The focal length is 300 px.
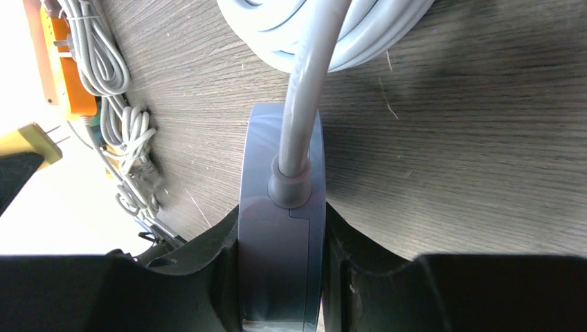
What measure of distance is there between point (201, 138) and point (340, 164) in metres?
0.17

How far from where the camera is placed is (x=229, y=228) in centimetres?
10.3

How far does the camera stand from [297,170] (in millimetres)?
92

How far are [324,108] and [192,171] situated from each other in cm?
23.7

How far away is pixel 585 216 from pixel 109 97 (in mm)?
474

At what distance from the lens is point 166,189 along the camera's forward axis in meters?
0.47

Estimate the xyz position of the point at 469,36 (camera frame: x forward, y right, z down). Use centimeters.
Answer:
(10.2, 6.2, -4.6)

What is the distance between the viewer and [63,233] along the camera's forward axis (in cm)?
73.3

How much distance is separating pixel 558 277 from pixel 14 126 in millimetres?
879

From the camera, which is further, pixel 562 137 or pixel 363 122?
pixel 363 122

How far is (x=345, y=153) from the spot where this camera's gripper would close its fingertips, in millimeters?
47

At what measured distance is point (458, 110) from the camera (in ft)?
0.38

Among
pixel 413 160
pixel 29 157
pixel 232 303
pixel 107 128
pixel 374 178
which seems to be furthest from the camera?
pixel 107 128

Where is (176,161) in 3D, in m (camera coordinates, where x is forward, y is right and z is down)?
(0.378, -0.143, -0.010)

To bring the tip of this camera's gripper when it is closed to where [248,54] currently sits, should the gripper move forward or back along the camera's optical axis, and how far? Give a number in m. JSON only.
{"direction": "forward", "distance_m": 0.041}

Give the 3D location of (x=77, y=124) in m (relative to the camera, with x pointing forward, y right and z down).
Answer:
(0.448, -0.321, -0.069)

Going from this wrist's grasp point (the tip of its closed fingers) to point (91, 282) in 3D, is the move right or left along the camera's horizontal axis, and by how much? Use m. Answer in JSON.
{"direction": "left", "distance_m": 0.019}

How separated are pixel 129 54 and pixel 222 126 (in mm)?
179

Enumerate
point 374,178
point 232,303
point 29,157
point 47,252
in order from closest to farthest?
1. point 232,303
2. point 374,178
3. point 29,157
4. point 47,252

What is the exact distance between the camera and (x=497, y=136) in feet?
0.36

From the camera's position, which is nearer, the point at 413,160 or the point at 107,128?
the point at 413,160

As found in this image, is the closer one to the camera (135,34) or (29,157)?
(29,157)

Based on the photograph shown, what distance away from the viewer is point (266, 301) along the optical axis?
0.333 ft

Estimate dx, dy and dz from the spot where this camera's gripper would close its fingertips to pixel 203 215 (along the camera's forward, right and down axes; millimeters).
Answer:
(242, -109, 42)

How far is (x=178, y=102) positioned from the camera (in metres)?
0.30

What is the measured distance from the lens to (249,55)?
7.49 inches

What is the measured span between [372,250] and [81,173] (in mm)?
853
